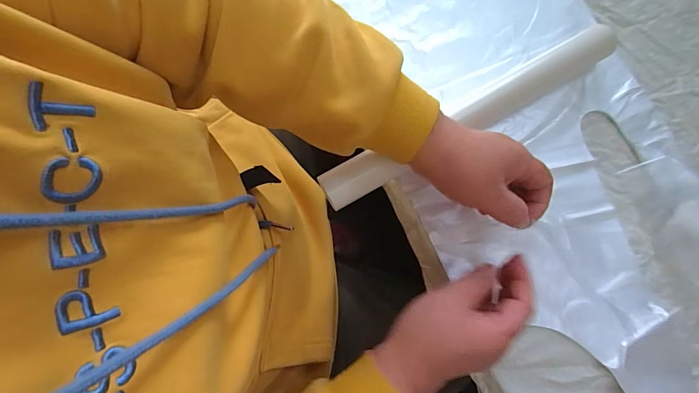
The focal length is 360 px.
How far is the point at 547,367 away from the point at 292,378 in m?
0.253

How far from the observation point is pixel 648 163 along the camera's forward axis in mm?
381

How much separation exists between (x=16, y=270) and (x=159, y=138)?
8.8 centimetres

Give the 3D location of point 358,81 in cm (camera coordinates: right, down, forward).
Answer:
(0.6, -8.3, 25.9)

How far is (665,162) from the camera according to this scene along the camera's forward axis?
14.86 inches

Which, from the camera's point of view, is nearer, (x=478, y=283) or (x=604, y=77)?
(x=478, y=283)

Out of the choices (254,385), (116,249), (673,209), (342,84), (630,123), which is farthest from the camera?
(630,123)

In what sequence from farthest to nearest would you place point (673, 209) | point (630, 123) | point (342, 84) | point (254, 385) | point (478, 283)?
1. point (630, 123)
2. point (673, 209)
3. point (254, 385)
4. point (478, 283)
5. point (342, 84)

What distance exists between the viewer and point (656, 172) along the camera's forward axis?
0.378m

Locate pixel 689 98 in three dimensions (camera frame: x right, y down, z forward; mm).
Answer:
(386, -111, 411)

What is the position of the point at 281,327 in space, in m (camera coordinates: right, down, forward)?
(-0.068, 0.132, 0.362)

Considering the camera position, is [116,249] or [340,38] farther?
[340,38]

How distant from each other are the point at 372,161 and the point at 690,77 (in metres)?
0.389

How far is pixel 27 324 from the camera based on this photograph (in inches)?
5.91

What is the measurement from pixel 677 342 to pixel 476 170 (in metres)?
0.277

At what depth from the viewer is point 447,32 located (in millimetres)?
425

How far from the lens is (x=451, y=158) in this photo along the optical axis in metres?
0.283

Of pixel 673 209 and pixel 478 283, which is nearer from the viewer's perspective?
pixel 478 283

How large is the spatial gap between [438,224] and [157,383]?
27.0 cm

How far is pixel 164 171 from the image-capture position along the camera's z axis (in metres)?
0.205

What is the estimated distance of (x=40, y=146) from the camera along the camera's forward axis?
0.485ft

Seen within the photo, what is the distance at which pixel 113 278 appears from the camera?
18.1 cm

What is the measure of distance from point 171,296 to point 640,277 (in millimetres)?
423
